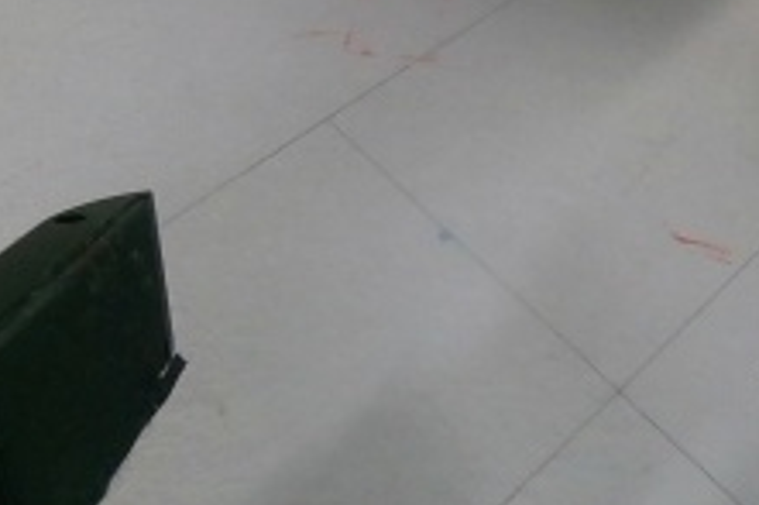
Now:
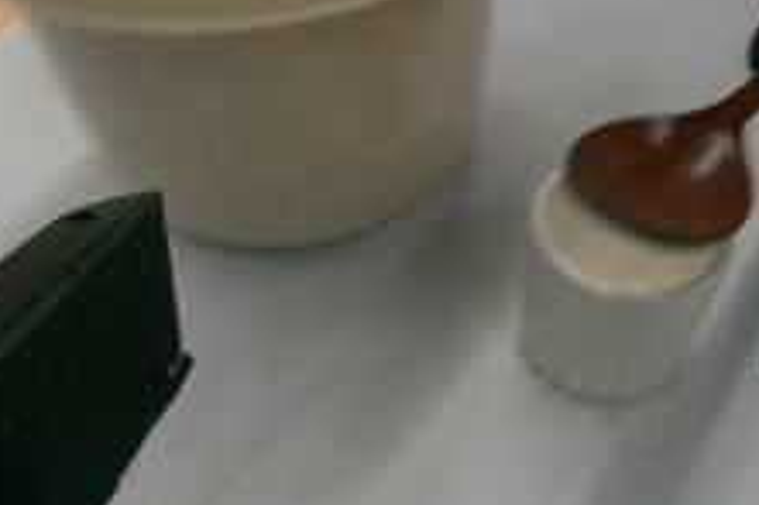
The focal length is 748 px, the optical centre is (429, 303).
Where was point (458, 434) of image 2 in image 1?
[699, 87]
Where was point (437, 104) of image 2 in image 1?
out of view
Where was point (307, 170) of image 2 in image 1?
out of view
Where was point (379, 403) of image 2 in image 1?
[590, 33]
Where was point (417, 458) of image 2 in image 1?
[640, 105]
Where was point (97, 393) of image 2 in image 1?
on the gripper
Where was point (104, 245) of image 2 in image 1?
on the gripper
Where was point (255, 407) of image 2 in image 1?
[418, 9]
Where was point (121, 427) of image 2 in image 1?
on the gripper
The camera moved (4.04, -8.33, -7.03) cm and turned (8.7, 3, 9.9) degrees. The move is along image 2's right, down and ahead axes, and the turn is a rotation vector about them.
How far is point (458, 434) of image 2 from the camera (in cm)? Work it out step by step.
Match in image 1: (699, 87)
Lens distortion: small
Without the rotation = (699, 87) rotated by (-8.7, -3, -9.9) degrees = (618, 170)
Disparity in y = 170 - 434 = -264 px
Pixels from centre = 170 - 303 = -133 px
Depth = (focal length * move down - pixels from centre * move ahead) / disparity = (748 * (-8.33) - (-133) * (-7.03)) / (-264) = (-6230.84 - 934.99) / (-264) = -7165.83 / (-264) = 27.1 cm
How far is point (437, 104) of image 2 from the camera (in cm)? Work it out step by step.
Match in image 1: out of view, so can't triangulate
Estimated depth ≈ 27.4 cm
